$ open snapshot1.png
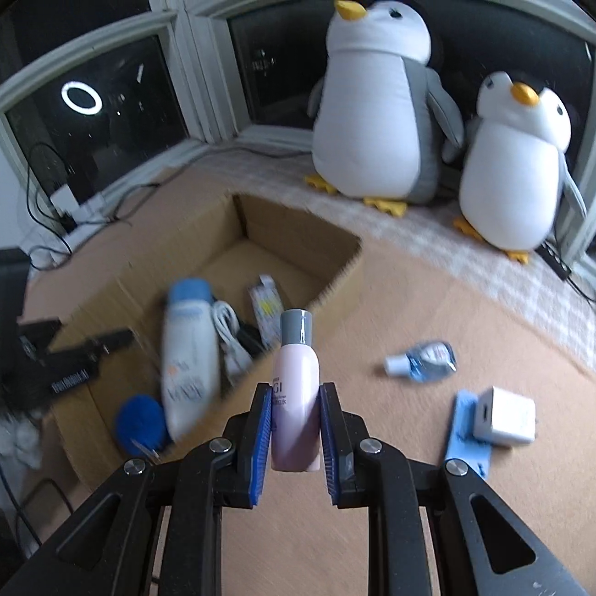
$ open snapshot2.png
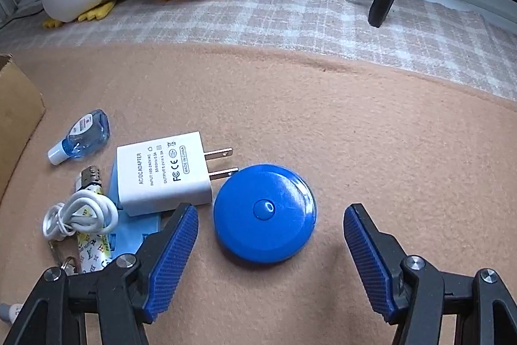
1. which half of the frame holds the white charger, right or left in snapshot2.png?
left
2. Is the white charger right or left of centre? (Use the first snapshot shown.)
right
